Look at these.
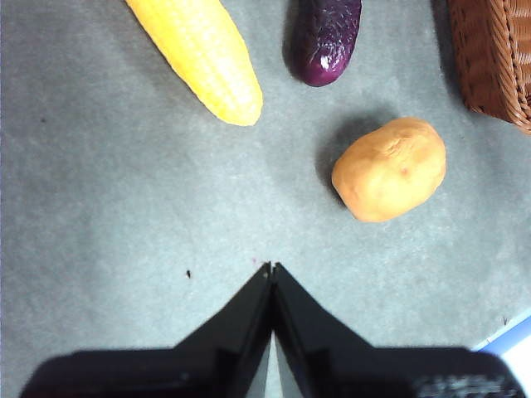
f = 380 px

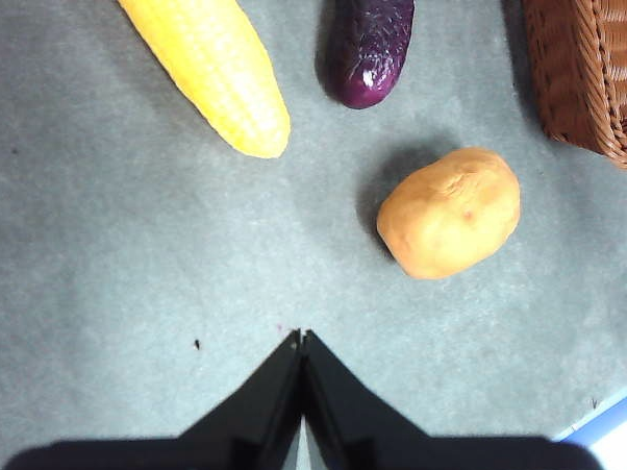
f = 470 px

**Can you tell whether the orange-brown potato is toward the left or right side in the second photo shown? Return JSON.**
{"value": "right"}

